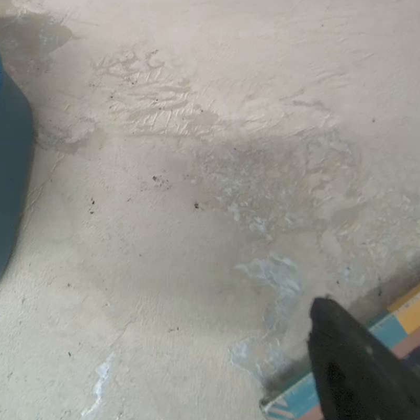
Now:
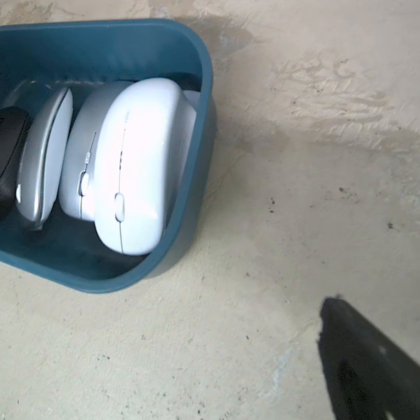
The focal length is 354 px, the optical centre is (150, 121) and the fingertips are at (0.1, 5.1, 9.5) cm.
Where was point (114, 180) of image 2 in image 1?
out of view
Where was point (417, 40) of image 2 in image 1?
[213, 27]
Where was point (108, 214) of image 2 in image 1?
out of view
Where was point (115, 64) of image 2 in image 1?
out of view
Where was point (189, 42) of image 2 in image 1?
out of view
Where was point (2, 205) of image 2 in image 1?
out of view
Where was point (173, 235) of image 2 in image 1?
out of view
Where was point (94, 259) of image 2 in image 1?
out of view
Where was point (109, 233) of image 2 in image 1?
out of view
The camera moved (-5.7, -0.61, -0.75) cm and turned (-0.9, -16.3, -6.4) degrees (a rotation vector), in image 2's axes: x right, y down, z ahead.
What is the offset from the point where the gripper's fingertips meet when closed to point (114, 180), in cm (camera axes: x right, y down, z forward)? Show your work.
Same point in image 1: out of view, so can't triangulate
Depth by eye ≈ 21.7 cm
Right of the camera ≈ -2.2 cm
Down from the camera ≈ 3.4 cm
From the fingertips = (right, down, depth) - fingertips = (-2.2, 3.4, 21.7) - (0.1, 5.1, 9.5) = (-2.3, -1.7, 12.2) cm
Is that point where the fingertips would close? no
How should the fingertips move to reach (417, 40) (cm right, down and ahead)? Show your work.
Same point in image 1: (213, 27)
Lens distortion: small
Without the rotation = (213, 27) rotated by (0.9, 16.3, 6.4) degrees = (338, 25)
Shift in x = 338 - 417 = -79 px
Pixels from centre = 338 - 150 = 188 px
Depth = (focal length * move right - pixels from centre * move ahead) / shift = (354 * (-5.7) - 188 * (-0.75)) / (-79) = (-2017.8 - (-141)) / (-79) = -1876.8 / (-79) = 23.8 cm
Right of the camera ≈ 18.0 cm
Down from the camera ≈ -5.1 cm
From the fingertips = (right, down, depth) - fingertips = (18.0, -5.1, 23.8) - (0.1, 5.1, 9.5) = (17.9, -10.2, 14.3) cm
Is that point where the fingertips would close? no
